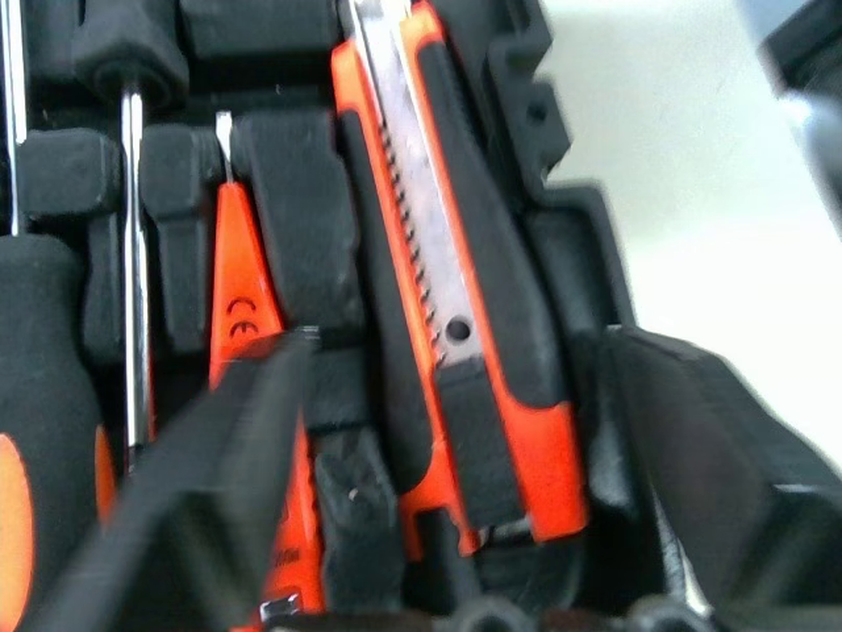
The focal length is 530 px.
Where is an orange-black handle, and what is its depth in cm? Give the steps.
Location: (57, 470)
Opposite edges: (57, 240), (57, 577)
Apparent size = 577 - 240 = 337 px
True size ~ 6.1 cm
Distance from the camera = focal length * true size / apparent size = 530 * 6.1 / 337 = 9.6 cm
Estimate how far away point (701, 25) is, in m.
0.166
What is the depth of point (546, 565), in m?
0.099
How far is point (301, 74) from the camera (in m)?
0.130
